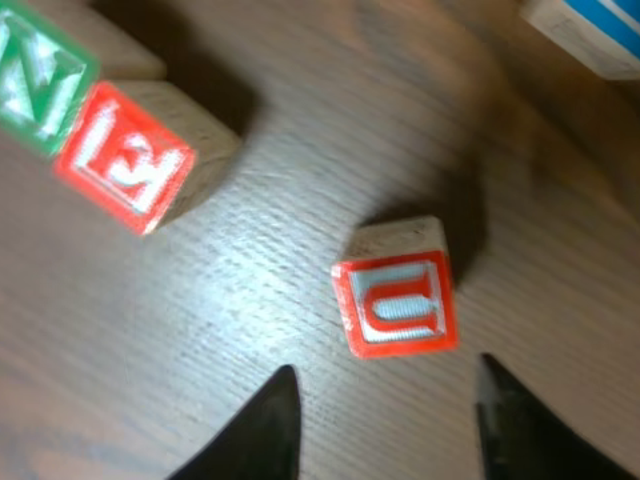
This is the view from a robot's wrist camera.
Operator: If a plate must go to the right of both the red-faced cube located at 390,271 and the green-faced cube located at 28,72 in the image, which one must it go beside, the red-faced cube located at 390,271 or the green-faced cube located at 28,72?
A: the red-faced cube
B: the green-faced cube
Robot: A
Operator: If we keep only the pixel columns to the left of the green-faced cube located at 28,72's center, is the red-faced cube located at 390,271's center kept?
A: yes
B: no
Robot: B
